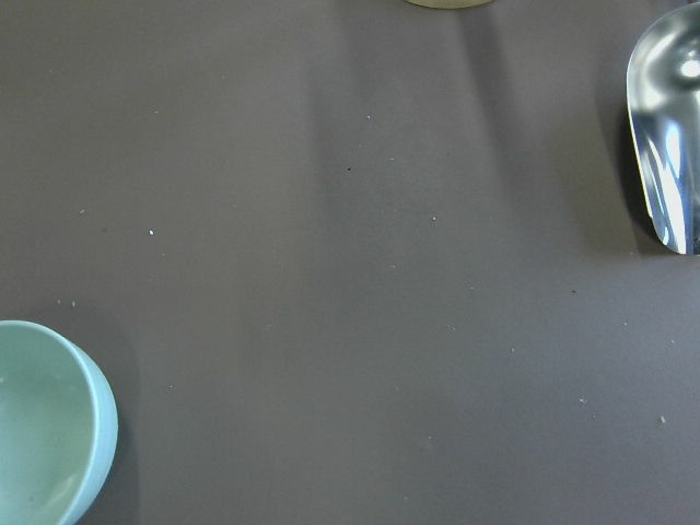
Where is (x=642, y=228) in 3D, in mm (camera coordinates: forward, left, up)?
(317, -183, 21)

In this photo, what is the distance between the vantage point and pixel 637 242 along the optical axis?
0.32 meters

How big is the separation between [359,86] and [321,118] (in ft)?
0.12

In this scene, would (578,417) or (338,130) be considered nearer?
(578,417)

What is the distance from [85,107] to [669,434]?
47.2 centimetres

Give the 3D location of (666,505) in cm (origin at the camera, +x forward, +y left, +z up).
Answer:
(27.0, -16.9, -13.2)

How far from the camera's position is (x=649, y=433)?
28.2cm

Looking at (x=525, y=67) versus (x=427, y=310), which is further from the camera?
(x=525, y=67)

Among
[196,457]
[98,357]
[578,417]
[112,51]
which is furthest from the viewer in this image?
[112,51]

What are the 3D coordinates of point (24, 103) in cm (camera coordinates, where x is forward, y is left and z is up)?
(42.4, 27.5, 13.3)

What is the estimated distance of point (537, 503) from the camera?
28.0 centimetres

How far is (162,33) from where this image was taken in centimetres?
42.5

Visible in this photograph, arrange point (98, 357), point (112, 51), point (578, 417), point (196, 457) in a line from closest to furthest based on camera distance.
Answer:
point (578, 417) < point (196, 457) < point (98, 357) < point (112, 51)

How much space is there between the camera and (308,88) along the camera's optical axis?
38.7cm

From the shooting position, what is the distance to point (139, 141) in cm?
39.4

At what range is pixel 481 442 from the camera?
0.963 feet

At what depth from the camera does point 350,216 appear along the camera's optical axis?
0.35 metres

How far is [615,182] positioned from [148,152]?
33.6cm

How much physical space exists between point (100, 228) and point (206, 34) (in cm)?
18.1

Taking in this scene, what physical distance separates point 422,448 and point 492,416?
0.04 m

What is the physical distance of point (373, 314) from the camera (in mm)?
326

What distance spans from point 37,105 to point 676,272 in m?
0.49
